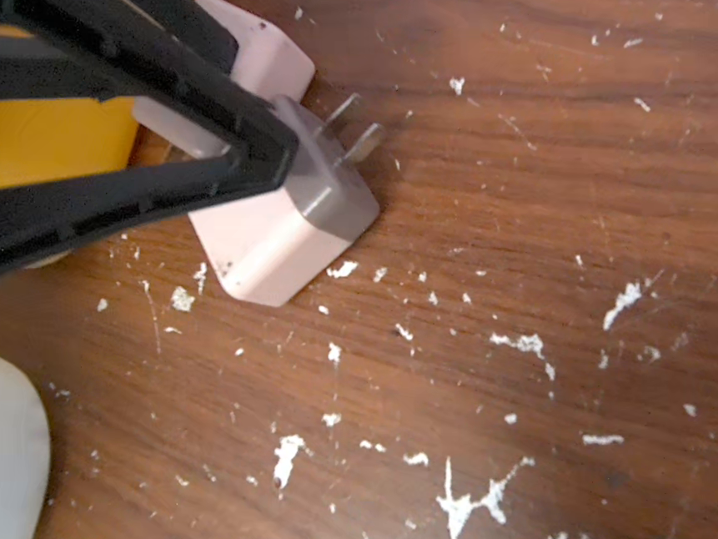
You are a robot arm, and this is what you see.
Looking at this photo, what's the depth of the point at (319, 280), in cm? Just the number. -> 19.2
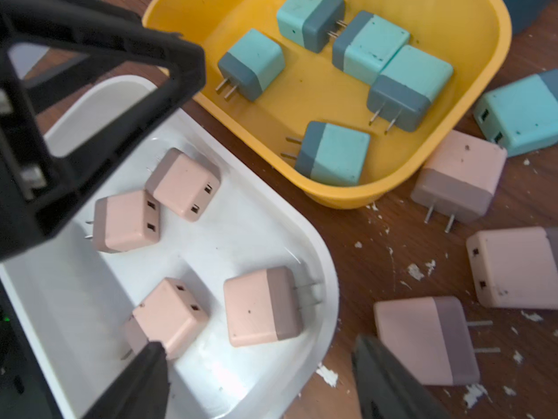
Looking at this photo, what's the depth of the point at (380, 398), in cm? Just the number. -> 8.3
